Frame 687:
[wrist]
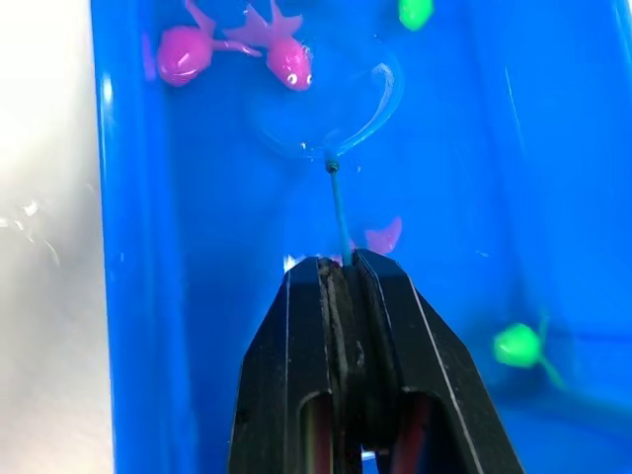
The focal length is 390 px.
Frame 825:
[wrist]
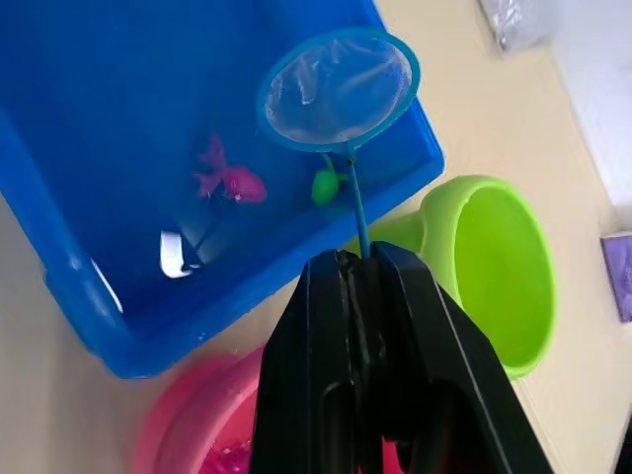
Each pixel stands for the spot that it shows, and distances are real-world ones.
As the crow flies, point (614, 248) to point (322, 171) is 586 mm.
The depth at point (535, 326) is 242 mm.
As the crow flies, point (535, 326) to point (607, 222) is 491 mm.
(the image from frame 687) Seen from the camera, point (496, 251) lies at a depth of 178 mm.
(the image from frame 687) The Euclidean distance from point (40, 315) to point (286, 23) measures 159 mm.
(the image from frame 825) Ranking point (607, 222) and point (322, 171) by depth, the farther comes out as point (607, 222).
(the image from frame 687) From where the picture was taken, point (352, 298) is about 75 mm away.
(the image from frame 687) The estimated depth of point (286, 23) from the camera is 170 mm.
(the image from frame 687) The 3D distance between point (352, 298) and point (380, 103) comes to 126 mm.
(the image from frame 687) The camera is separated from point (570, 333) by 164 mm.
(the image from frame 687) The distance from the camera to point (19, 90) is 158 mm.
